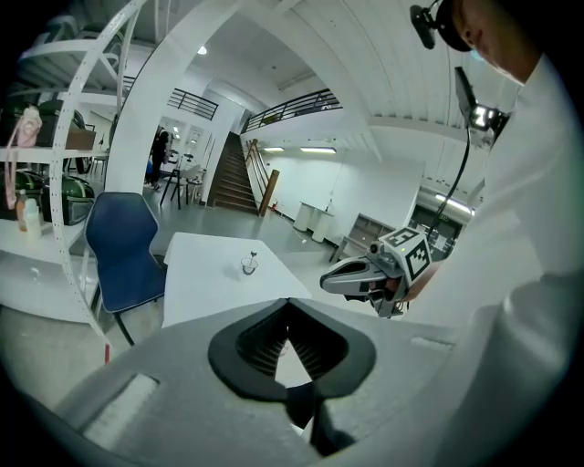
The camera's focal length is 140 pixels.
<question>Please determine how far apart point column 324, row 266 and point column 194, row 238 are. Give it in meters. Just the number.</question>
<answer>2.48</answer>
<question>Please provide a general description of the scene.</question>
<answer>The photo shows a spacious white room with a staircase and a railed upper level in the background. A white table bearing a small container stands near a blue chair, and shelving holding various items is on the left. On the right, a person in white holds a gripping device marked with a black-and-white square pattern.</answer>
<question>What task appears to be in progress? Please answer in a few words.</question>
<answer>Handling objects with hand-held grippers</answer>
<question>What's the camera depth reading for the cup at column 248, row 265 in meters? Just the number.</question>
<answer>0.56</answer>
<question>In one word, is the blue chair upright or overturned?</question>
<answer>Upright</answer>
